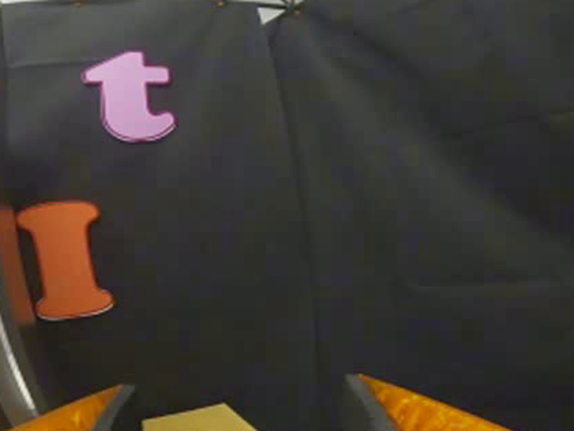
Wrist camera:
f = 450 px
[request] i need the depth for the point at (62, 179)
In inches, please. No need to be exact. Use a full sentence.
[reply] The distance between the lens and the point at (62, 179) is 35 inches.
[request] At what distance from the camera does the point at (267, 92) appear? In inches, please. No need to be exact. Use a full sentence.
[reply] Looking through the camera, the point at (267, 92) is about 46 inches away.
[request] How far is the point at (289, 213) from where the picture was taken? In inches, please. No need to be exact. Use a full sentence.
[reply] As far as I can tell, the point at (289, 213) is 45 inches from the camera.
